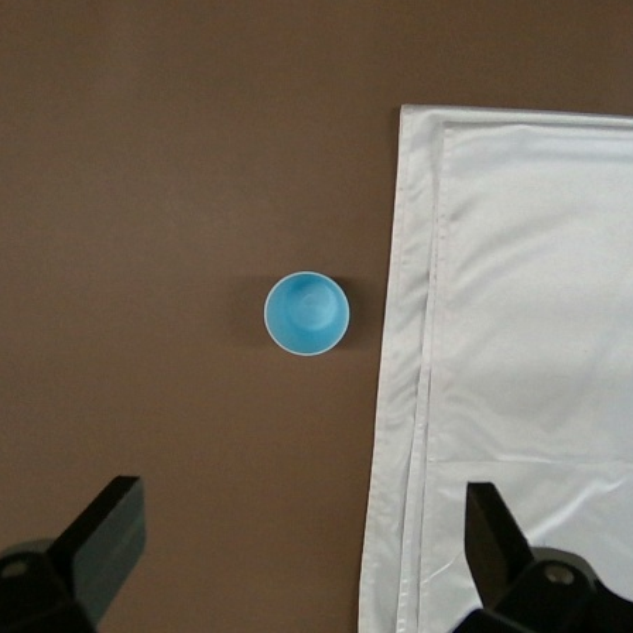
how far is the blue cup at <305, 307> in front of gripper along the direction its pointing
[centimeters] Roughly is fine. 41 centimeters
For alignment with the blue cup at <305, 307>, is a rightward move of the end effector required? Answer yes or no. no
